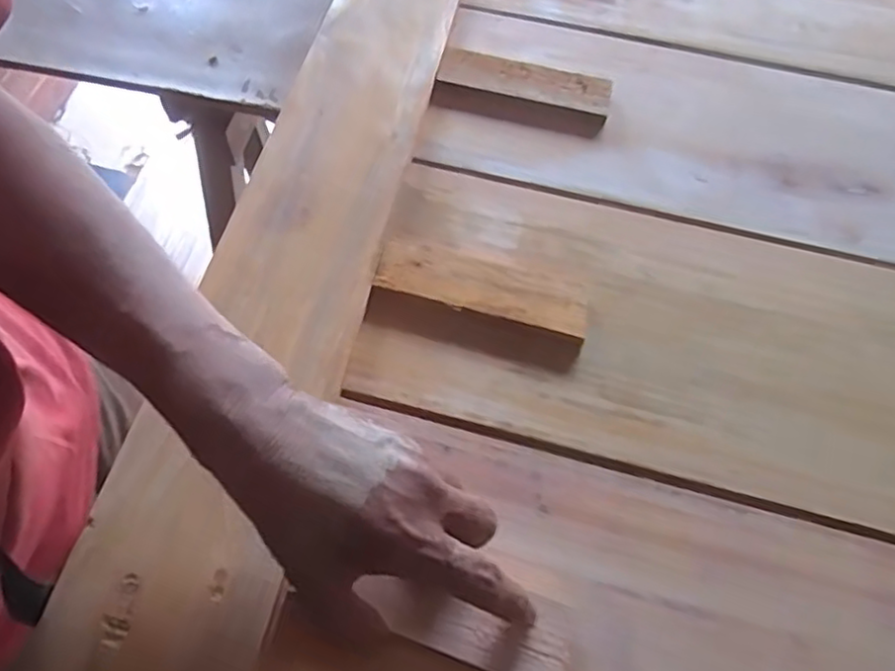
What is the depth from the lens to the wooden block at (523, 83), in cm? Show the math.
Edges: (439, 65), (610, 101)
Real span across the view ≈ 15.7 cm
Apparent span = sqrt((610 - 439)^2 + (101 - 65)^2) = 175 px
Focal length ≈ 670 px
Depth = focal length * real span / apparent span = 670 * 15.7 / 175 = 60.1 cm
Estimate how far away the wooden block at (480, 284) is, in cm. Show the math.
Edges: (380, 257), (588, 312)
Real span across the view ≈ 15.5 cm
Apparent span = sqrt((588 - 380)^2 + (312 - 257)^2) = 215 px
Depth = focal length * real span / apparent span = 670 * 15.5 / 215 = 48.3 cm
